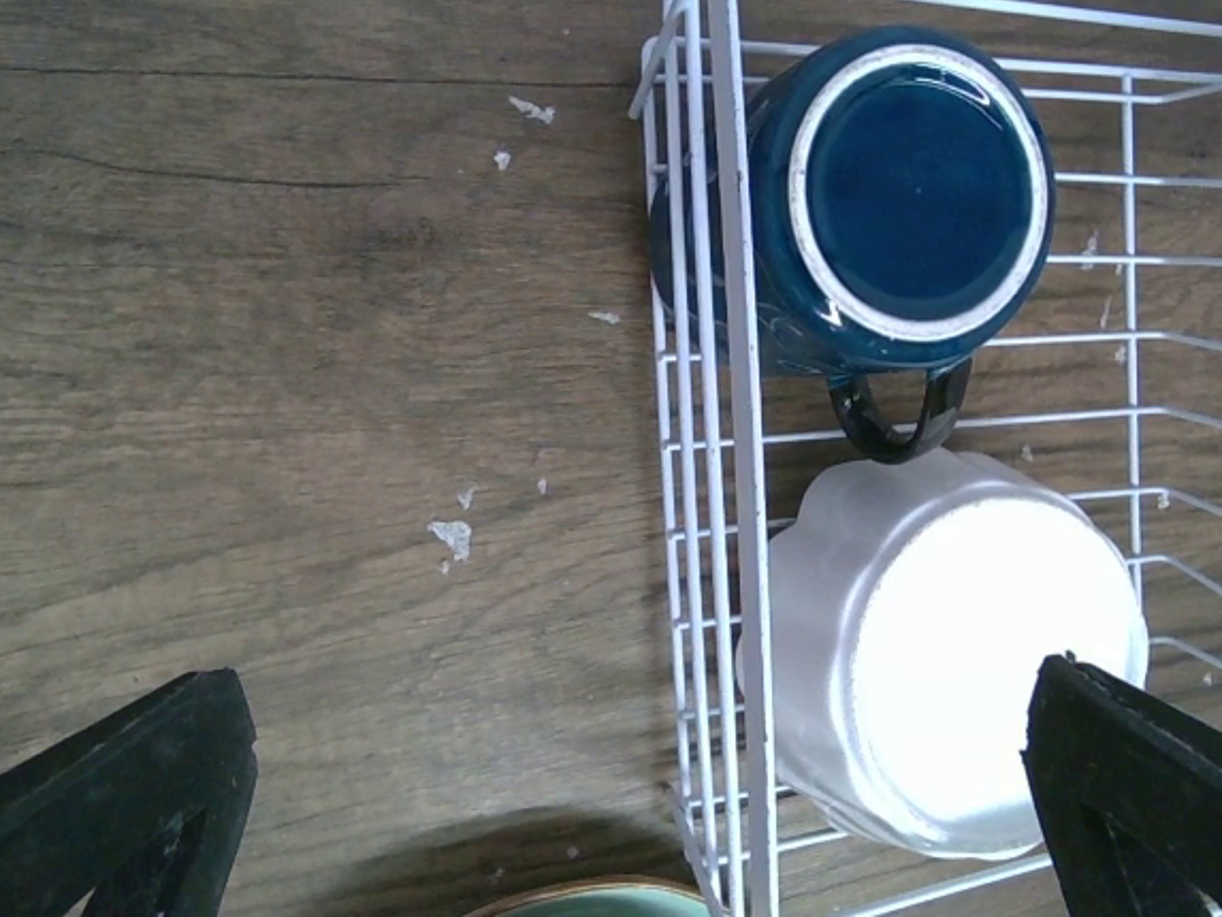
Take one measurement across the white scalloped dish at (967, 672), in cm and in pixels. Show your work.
Physical span ≈ 12.5 cm
Edge pixels: (959, 453), (959, 858)
Span in the image = 858 - 453 = 405 px
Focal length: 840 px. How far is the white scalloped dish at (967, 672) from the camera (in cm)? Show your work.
Distance from the camera = focal length * physical span / span in the image = 840 * 12.5 / 405 = 25.9 cm
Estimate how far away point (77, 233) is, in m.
0.232
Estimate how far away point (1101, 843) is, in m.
0.081
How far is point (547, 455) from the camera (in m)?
0.275
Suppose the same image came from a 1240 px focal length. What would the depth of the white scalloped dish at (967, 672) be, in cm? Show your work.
Distance from the camera = focal length * physical span / span in the image = 1240 * 12.5 / 405 = 38.3 cm
